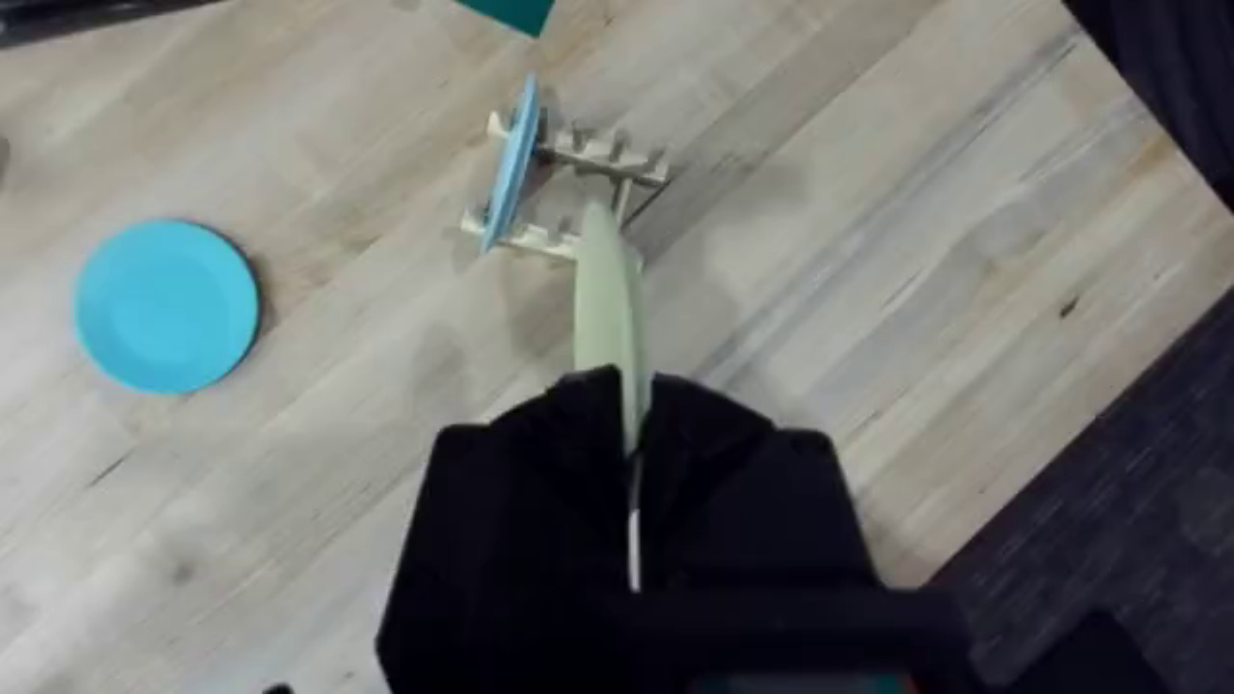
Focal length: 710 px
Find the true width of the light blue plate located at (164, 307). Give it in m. 0.115 m.
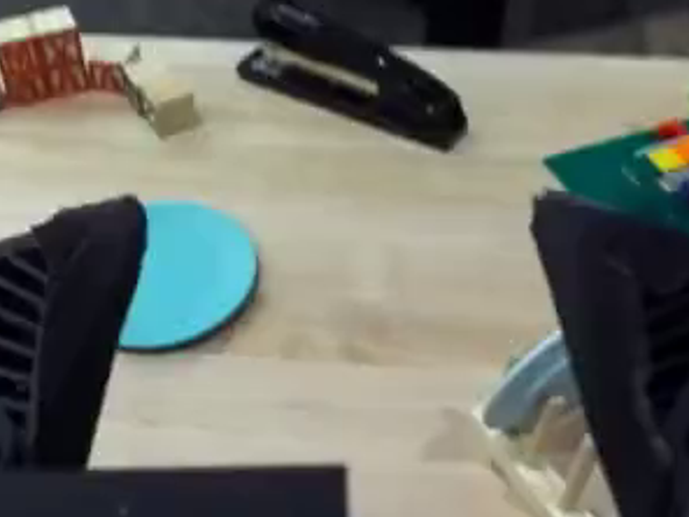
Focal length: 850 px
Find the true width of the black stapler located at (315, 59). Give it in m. 0.060 m.
